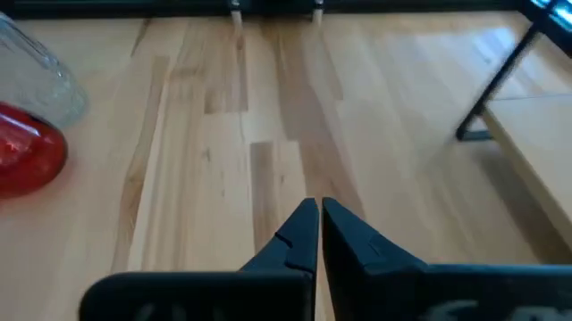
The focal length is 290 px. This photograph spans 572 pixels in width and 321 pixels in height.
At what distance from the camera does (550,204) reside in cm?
19.6

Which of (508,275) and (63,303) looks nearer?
(508,275)

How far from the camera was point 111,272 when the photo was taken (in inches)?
7.71

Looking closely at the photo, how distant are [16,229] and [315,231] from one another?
248 millimetres

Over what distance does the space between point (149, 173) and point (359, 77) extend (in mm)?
238

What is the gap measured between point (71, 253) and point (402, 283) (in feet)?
0.78

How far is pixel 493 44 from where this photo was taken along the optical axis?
1.240 feet

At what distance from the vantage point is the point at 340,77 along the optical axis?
1.071 ft

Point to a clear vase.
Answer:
[40,80]

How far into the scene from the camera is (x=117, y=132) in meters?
0.27

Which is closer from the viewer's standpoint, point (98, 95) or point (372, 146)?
point (372, 146)

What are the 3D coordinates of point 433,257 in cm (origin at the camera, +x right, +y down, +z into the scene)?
(10.4, 7.1, 21.3)

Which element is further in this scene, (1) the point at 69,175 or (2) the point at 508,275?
(1) the point at 69,175

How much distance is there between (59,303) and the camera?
184 millimetres

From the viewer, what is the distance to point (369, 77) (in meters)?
0.33

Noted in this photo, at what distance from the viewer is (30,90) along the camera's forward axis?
23.9cm

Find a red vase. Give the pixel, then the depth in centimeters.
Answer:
(26, 152), 20.6 centimeters

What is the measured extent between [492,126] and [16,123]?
14.26 inches

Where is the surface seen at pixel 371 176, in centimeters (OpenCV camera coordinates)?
(6.9, 1.4, 25.1)
